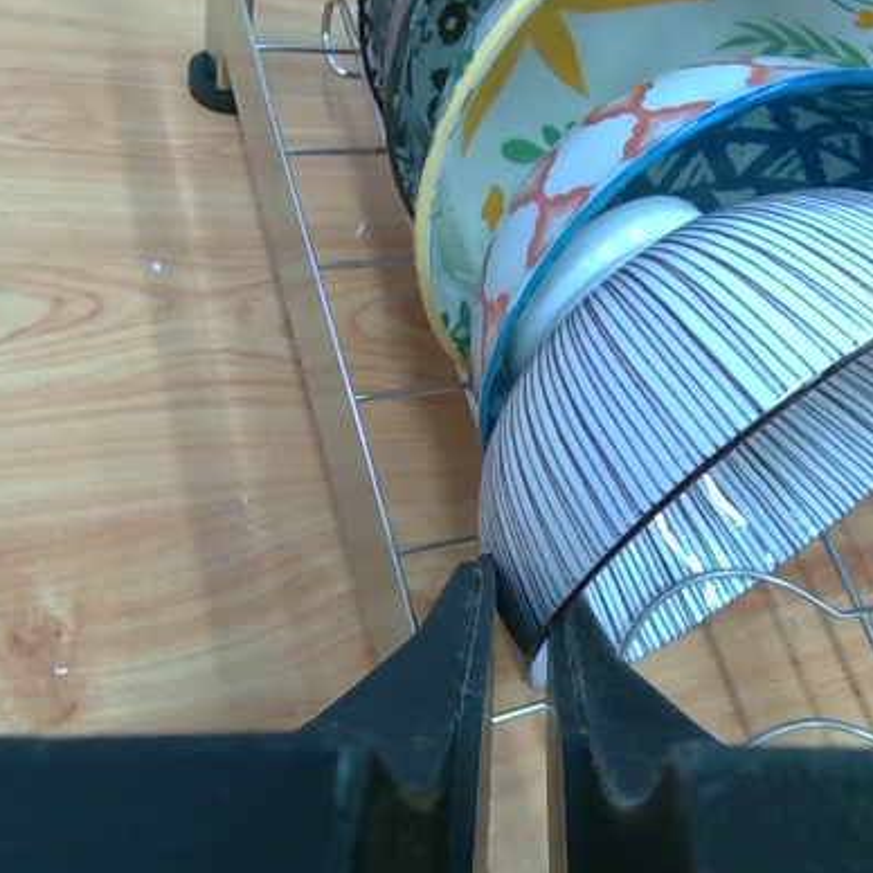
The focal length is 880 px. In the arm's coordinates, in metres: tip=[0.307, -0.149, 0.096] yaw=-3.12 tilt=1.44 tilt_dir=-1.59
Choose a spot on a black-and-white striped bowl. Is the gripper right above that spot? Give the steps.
Black-and-white striped bowl: at (754, 370)
Spot straight below the gripper: (526, 598)
Offset right in the image ≈ 0.016 m
Offset up in the image ≈ 0.015 m
Image right, in the arm's axes = (cos(yaw), sin(yaw)) = (cos(-3.12), sin(-3.12)) = (-1.000, -0.022)
Image up, in the arm's axes = (-sin(yaw), cos(yaw)) = (0.022, -1.000)
Move = offset right * image right + offset up * image up = 0.016 * (-1.000, -0.022) + 0.015 * (0.022, -1.000) = (-0.016, -0.015) m
Target = tip + move = (0.307, -0.149) + (-0.016, -0.015) = (0.291, -0.164) m
Length of the move = sqrt((-0.016)^2 + (-0.015)^2) = 0.022 m
Lined up (within 0.02 m)? 0.022 >= 0.02, so no
